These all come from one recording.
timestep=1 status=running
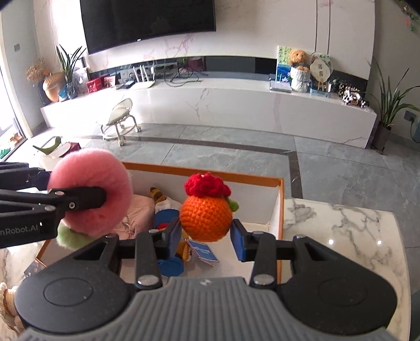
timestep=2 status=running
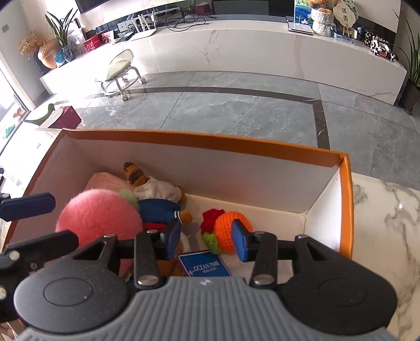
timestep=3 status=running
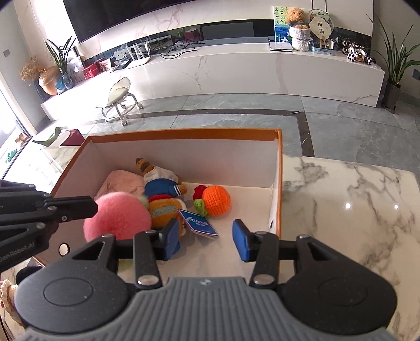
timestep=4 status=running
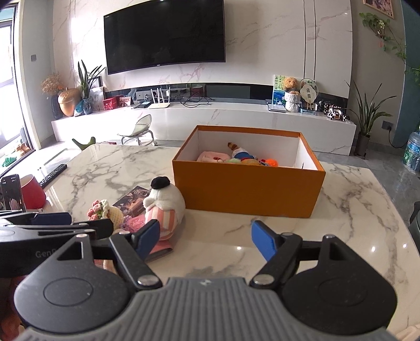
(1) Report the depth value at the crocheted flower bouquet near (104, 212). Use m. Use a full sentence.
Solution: The distance between the lens and the crocheted flower bouquet near (104, 212) is 0.292 metres.
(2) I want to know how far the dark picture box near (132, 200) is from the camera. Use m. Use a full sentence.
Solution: Looking through the camera, the dark picture box near (132, 200) is about 0.413 metres away.
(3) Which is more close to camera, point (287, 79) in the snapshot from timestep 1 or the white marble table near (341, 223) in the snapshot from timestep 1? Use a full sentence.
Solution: Between point (287, 79) in the snapshot from timestep 1 and the white marble table near (341, 223) in the snapshot from timestep 1, the one more in the foreground is the white marble table near (341, 223) in the snapshot from timestep 1.
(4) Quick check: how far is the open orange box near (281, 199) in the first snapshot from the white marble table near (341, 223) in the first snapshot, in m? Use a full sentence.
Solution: As the crow flies, the open orange box near (281, 199) in the first snapshot to the white marble table near (341, 223) in the first snapshot is 0.196 metres.
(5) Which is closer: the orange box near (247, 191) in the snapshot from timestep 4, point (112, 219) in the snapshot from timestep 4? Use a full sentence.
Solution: Looking at the orange box near (247, 191) in the snapshot from timestep 4 and point (112, 219) in the snapshot from timestep 4, the camera sits closer to point (112, 219) in the snapshot from timestep 4.
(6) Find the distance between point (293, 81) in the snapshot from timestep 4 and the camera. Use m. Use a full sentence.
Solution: Point (293, 81) in the snapshot from timestep 4 is at a depth of 1.390 metres.
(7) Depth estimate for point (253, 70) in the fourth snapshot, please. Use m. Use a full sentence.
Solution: Point (253, 70) in the fourth snapshot appears at a camera distance of 1.510 metres.
